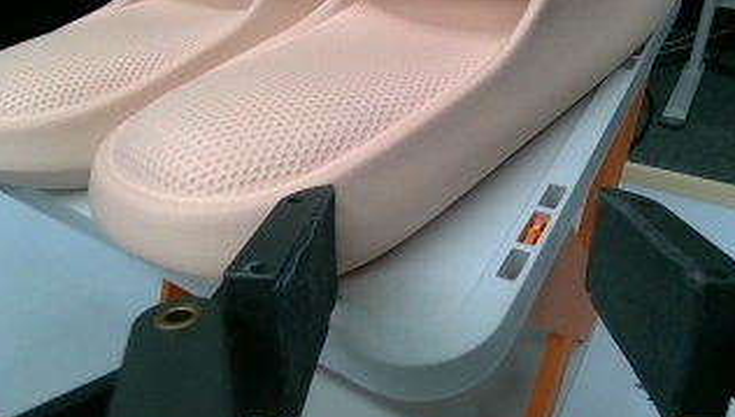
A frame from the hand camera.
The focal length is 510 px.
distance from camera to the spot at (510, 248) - 11.7 centimeters
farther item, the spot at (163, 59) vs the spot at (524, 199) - the spot at (163, 59)
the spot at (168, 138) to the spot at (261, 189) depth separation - 3.4 centimeters
